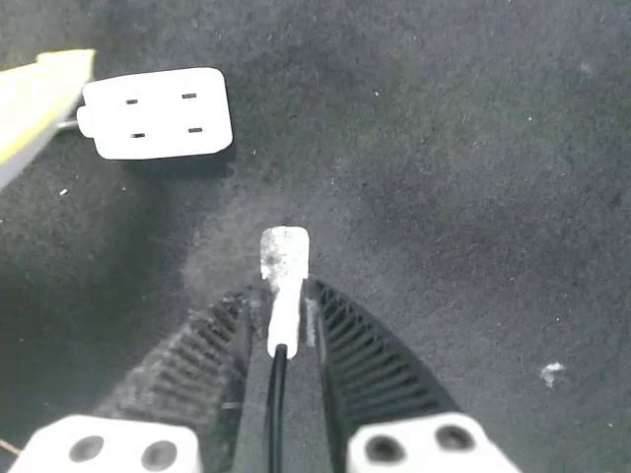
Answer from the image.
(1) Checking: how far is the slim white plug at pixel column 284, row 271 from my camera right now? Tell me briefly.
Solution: 5.5 inches or so.
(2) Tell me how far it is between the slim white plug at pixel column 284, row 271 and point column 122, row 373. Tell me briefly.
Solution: Just about 5.1 inches.
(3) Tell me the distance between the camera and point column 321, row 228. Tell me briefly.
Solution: Maybe 7.7 inches.
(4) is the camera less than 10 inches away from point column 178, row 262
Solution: yes
